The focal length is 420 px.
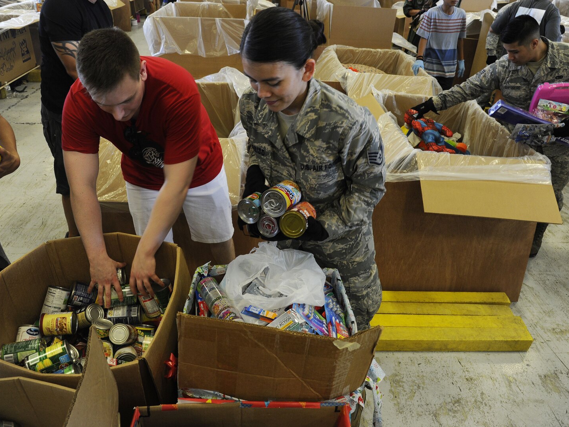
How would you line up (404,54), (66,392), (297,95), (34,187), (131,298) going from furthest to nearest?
(404,54), (34,187), (131,298), (297,95), (66,392)

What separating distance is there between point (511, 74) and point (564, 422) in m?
1.90

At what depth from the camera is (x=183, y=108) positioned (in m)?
1.38

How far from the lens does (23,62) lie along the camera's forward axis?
508cm

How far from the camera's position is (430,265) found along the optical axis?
2329 mm

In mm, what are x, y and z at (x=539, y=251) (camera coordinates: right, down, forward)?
(1752, 259, 2838)

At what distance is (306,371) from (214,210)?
94 centimetres

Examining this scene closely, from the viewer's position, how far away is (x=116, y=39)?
1.16m

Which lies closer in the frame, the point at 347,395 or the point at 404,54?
the point at 347,395

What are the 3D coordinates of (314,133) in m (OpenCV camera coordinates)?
(0.09, -0.23, 1.20)

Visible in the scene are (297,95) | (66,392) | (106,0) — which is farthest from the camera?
(106,0)

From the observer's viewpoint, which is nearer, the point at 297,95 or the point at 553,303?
the point at 297,95

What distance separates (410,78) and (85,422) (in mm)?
3053

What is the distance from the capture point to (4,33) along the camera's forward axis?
15.0ft

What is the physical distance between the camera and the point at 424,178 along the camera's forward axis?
201 cm

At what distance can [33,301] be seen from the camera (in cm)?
139

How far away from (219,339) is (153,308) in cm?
44

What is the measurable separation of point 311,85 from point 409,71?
9.73ft

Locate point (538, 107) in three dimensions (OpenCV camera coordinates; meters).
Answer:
(1.46, -0.60, 2.37)

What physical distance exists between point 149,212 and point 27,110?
372cm

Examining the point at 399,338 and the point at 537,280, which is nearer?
the point at 399,338

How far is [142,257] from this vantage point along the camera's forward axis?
132cm

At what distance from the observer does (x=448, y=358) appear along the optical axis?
209 centimetres
